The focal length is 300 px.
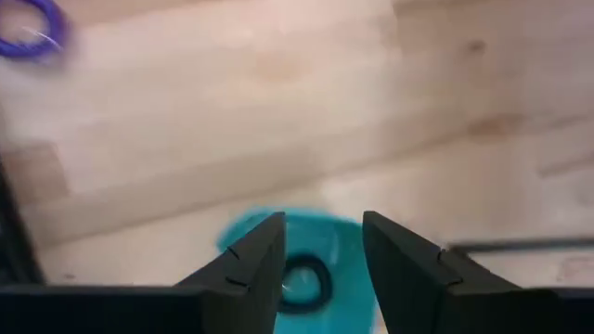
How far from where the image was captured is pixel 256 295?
60 millimetres

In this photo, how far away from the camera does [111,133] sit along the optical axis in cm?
20.9

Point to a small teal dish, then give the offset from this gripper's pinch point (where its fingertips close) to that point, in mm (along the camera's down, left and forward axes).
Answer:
[319, 238], offset (35, -6, 127)

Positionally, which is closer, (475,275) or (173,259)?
(475,275)

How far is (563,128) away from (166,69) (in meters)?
0.34

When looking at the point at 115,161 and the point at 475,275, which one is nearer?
the point at 475,275

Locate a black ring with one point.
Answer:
(302, 277)

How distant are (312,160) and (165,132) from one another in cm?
10.9

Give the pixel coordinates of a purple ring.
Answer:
(33, 19)

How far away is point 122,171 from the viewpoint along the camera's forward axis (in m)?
0.21

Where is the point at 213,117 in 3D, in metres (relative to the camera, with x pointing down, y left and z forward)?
(-0.038, 0.062, 0.219)

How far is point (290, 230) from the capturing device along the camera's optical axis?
23.3 centimetres

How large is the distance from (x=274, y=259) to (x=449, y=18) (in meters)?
0.25

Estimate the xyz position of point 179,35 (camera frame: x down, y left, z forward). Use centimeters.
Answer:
(-9.4, 8.4, 21.0)

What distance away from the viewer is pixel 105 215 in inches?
8.40

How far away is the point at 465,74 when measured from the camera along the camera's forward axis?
0.811 ft

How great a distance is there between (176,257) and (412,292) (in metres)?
0.20

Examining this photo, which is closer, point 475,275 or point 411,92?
point 475,275

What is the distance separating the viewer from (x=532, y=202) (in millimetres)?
270

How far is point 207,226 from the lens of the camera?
0.23m
